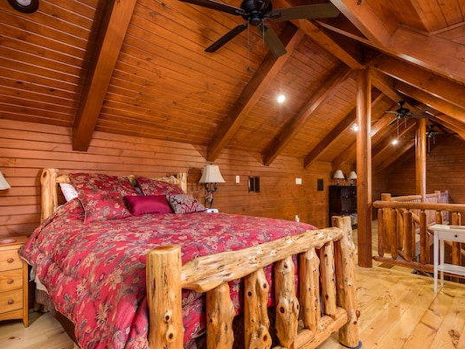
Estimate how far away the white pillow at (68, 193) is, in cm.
264.3
